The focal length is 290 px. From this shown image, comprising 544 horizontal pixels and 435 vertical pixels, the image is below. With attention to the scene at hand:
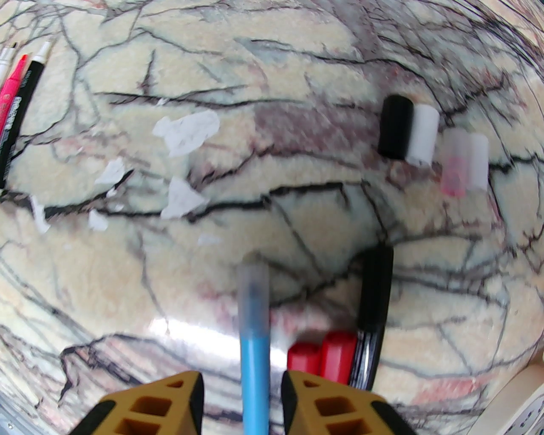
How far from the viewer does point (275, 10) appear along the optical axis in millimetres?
132

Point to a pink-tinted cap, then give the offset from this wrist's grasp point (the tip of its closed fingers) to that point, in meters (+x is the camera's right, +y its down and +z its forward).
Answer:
(455, 167), offset (0.107, -0.076, 0.025)

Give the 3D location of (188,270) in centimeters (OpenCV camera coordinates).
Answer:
(-2.9, 2.6, 14.6)

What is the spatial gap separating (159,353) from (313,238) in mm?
110

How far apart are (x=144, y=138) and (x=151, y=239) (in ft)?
0.18

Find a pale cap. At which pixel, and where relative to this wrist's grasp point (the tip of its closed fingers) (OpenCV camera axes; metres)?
(478, 162), offset (0.122, -0.080, 0.019)

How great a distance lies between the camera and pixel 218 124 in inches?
5.51

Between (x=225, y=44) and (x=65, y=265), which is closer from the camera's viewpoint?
(x=225, y=44)

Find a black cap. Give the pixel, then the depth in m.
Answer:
[395,126], 0.117 m

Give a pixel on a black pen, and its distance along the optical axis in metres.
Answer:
(374, 292), 0.122 metres

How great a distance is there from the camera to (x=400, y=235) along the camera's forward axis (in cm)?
13.0

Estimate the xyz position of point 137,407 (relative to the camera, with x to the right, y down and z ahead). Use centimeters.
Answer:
(-3.2, 5.5, 6.6)

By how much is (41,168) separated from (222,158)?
0.13 m

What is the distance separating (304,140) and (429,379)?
0.17 meters

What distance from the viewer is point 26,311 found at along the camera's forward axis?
6.62 inches

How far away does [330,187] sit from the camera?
134mm

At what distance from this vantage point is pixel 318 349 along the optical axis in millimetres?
129

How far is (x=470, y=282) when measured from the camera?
0.12m

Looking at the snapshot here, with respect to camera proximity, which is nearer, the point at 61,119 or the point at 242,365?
the point at 242,365

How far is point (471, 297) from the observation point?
12.4 centimetres

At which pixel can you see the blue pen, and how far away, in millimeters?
(254, 361), 129 millimeters

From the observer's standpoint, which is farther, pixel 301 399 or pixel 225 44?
pixel 225 44

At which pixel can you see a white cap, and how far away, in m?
(421, 134), 0.114 m
